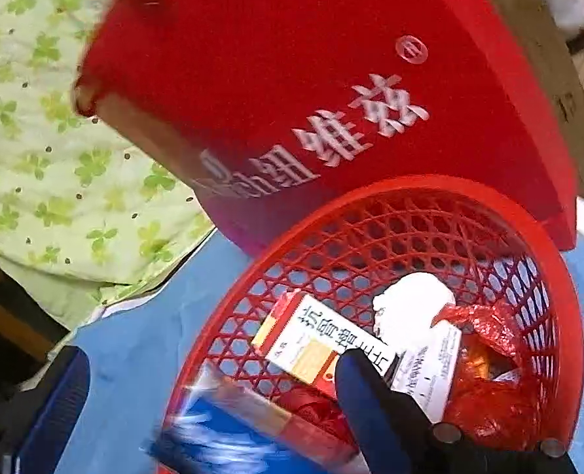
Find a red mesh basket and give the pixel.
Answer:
(548, 278)

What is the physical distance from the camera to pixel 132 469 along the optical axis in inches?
18.43

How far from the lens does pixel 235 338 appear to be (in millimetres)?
279

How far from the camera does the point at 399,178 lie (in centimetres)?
23.3

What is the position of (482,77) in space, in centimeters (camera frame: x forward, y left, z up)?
(18.4, -10.4, 8.2)

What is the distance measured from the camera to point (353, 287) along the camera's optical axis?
0.295 m

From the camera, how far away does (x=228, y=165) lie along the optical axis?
29.0cm

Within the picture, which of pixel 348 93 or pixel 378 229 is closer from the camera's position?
pixel 348 93

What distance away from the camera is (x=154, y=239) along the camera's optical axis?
1023mm

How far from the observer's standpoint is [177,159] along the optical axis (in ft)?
1.076

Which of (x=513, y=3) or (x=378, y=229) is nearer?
(x=378, y=229)

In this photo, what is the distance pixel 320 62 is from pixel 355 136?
0.171ft

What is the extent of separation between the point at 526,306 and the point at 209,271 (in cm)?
62.8

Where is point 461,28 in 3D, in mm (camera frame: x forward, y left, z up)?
(167, -89, 100)

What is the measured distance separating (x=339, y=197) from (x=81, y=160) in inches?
40.78

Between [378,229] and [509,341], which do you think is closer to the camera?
[509,341]

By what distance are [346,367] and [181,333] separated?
584mm

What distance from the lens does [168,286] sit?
34.28 inches

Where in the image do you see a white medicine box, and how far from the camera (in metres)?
(323, 344), 0.245 metres
